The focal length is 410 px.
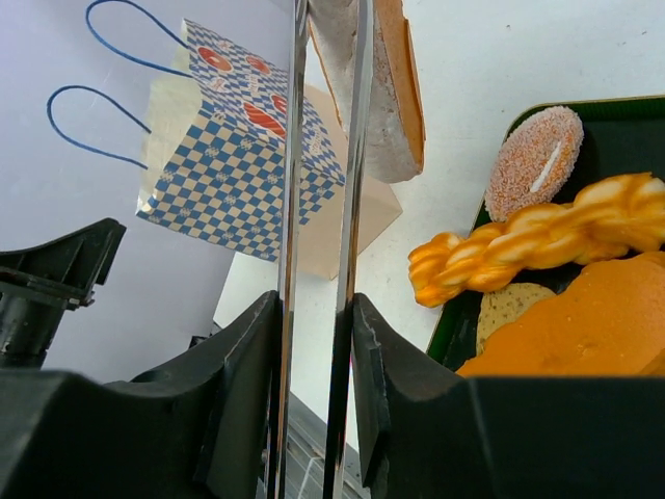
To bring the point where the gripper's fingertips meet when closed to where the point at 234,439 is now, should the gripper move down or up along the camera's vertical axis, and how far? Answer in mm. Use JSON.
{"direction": "down", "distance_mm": 19}

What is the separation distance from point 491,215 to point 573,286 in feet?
0.392

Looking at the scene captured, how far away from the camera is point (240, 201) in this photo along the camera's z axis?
17.58 inches

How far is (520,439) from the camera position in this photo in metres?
0.030

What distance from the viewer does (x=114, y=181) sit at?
0.753 m

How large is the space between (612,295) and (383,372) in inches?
10.25

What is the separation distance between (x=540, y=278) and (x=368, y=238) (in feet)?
0.783

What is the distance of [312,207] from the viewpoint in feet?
1.571

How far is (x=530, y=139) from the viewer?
0.356 meters

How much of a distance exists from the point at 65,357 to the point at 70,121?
42.9 centimetres

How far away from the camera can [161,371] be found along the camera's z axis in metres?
0.076

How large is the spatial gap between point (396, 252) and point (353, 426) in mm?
221

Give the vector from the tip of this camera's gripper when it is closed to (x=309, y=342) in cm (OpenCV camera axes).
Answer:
(-2.9, 11.2, 45.2)

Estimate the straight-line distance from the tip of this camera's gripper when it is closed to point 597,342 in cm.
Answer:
22.1

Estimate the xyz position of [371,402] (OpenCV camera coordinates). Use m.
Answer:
(0.007, 0.025, 0.070)

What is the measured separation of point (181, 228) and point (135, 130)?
421mm

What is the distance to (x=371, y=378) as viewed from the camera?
0.249 feet

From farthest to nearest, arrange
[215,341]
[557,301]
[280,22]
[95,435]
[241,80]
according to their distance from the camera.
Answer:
[280,22], [241,80], [557,301], [215,341], [95,435]

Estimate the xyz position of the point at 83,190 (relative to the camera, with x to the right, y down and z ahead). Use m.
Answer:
(-0.449, -0.117, 0.727)

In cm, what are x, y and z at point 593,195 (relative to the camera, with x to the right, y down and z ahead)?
(20.5, -4.7, 31.6)

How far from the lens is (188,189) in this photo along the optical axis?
41.6cm

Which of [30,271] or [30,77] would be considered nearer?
[30,271]

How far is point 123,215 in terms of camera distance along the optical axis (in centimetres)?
77.2

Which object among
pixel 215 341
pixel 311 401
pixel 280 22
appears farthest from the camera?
pixel 280 22

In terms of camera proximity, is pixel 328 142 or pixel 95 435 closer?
pixel 95 435

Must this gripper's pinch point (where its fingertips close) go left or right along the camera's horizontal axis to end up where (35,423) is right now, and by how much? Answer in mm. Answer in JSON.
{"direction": "left", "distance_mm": 17}

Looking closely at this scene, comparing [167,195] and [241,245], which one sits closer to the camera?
[167,195]
